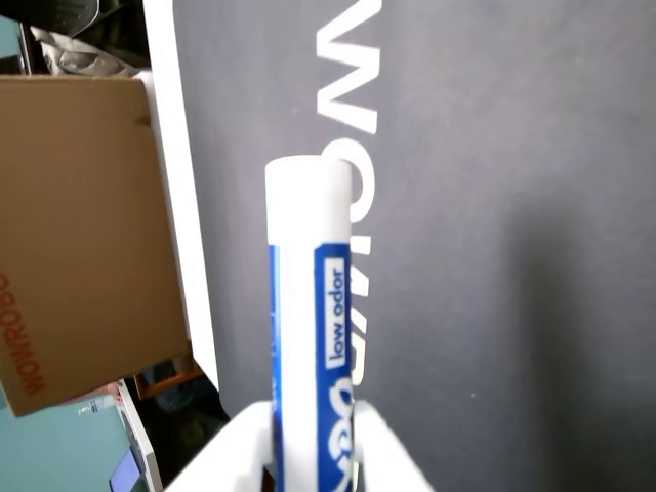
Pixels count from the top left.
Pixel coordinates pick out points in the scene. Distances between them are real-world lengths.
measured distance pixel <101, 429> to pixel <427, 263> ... 90 inches.
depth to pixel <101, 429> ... 72 inches.
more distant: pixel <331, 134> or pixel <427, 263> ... Pixel <331, 134>.
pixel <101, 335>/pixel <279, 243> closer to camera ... Pixel <279, 243>.
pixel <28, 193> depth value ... 14 inches.
